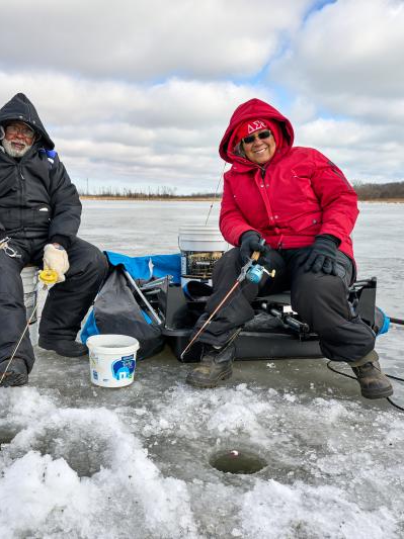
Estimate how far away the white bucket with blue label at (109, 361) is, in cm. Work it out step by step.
Opposite edges: (112, 334), (112, 388)
True size: about 27.2 cm
Size in pixels = 388 - 334 = 54 px
Focal length: about 490 px
Depth = focal length * true size / size in pixels = 490 * 27.2 / 54 = 246.8 cm
